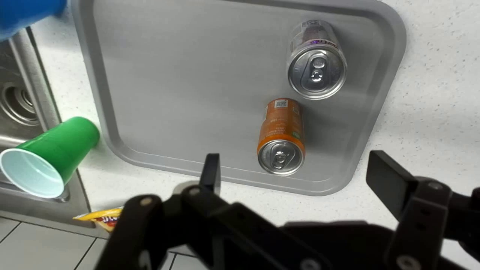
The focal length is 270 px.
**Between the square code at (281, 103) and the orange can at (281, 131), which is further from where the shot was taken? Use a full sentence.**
Of the orange can at (281, 131) and the square code at (281, 103), the more remote from the camera is the square code.

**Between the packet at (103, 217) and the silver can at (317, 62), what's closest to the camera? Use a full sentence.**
Looking at the packet at (103, 217) and the silver can at (317, 62), the camera sits closer to the silver can.

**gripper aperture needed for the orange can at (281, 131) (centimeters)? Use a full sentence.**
The width across the orange can at (281, 131) works out to 5.3 centimeters.

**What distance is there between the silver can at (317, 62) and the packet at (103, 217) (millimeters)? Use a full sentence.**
The silver can at (317, 62) and the packet at (103, 217) are 560 millimeters apart.

